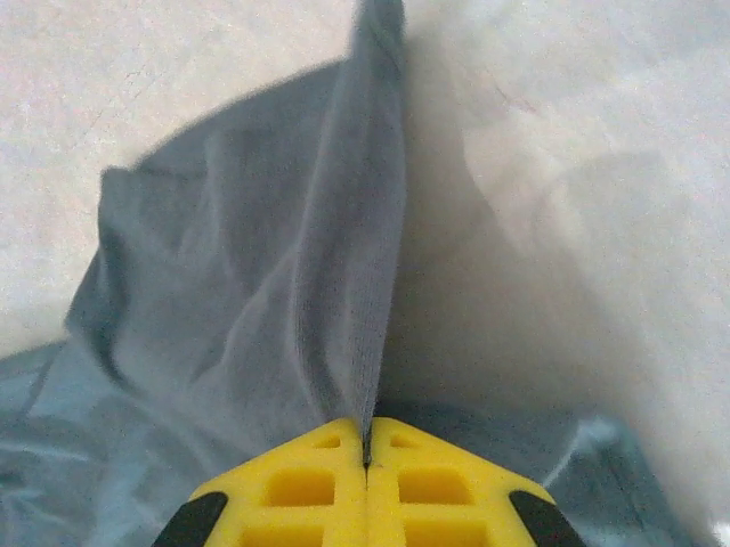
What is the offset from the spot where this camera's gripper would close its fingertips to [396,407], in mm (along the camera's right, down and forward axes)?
(14, 20, 93)

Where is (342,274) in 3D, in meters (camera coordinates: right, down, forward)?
(-0.005, 0.000, 0.144)

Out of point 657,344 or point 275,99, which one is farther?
point 275,99

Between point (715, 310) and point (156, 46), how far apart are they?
25.2 cm

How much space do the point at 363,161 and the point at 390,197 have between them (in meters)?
0.015

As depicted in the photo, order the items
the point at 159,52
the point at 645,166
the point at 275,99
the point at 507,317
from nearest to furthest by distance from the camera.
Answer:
the point at 645,166, the point at 507,317, the point at 275,99, the point at 159,52

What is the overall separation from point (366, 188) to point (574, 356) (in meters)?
0.090

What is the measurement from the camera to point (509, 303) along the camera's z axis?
15.8 cm

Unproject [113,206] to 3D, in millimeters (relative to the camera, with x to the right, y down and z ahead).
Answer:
(-132, -37, 239)

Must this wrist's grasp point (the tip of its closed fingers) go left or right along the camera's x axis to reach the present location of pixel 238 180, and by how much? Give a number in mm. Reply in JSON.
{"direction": "left", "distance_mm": 53}

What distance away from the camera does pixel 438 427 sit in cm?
17.1

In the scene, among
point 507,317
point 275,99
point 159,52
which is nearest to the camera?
point 507,317

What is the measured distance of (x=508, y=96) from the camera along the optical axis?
147 mm

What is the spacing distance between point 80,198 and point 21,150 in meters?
0.066

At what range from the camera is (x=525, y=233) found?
15.1 centimetres

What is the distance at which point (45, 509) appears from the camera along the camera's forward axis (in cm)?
32.0

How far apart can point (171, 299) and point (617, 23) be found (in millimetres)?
216

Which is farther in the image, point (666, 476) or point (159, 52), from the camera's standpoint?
point (159, 52)

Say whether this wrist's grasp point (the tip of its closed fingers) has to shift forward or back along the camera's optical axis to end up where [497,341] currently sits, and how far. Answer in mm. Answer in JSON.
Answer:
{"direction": "forward", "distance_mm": 69}

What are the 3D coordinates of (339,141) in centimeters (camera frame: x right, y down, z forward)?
(-0.7, -4.4, 14.7)

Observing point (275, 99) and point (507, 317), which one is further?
point (275, 99)

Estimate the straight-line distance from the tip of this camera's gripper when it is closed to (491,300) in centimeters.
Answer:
8.6

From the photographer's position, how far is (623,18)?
129 millimetres

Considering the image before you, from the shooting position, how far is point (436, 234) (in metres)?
0.166

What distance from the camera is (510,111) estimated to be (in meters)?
0.147

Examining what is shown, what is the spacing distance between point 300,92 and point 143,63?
0.100m

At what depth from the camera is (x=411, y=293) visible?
175mm
